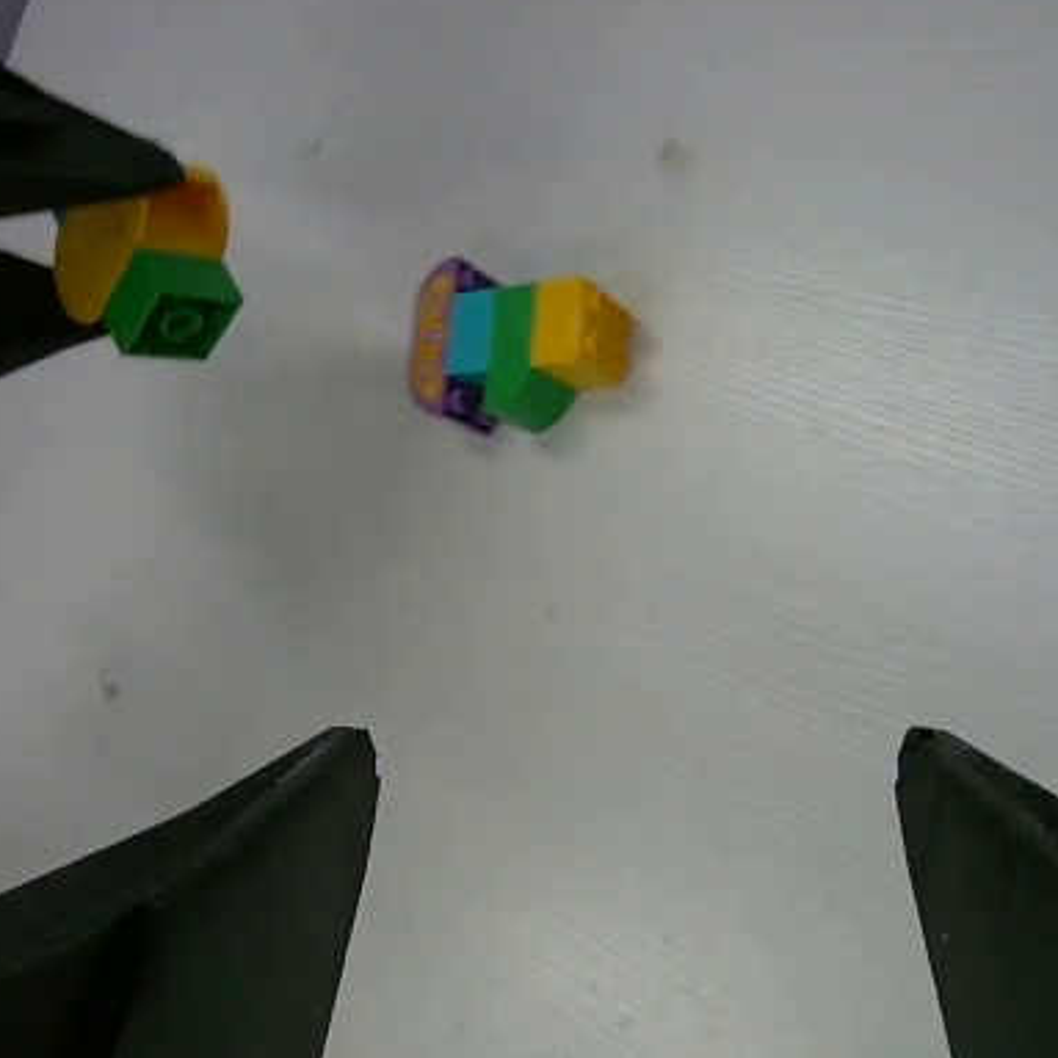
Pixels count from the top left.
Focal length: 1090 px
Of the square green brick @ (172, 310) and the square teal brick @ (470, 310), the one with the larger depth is the square teal brick.
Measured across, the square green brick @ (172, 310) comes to 4 centimetres.
